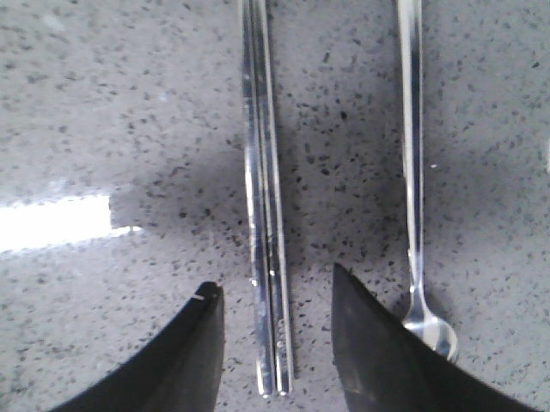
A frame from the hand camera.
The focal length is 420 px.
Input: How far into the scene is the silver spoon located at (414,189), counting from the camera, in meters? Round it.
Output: It's 0.16 meters away.
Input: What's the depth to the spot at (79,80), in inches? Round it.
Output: Around 5 inches.
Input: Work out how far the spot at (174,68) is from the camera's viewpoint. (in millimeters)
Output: 140 millimeters from the camera.
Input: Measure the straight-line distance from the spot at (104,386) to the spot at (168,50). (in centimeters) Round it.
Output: Best guess: 11 centimeters.
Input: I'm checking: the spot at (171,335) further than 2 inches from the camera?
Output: Yes
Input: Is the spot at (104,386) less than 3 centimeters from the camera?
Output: No
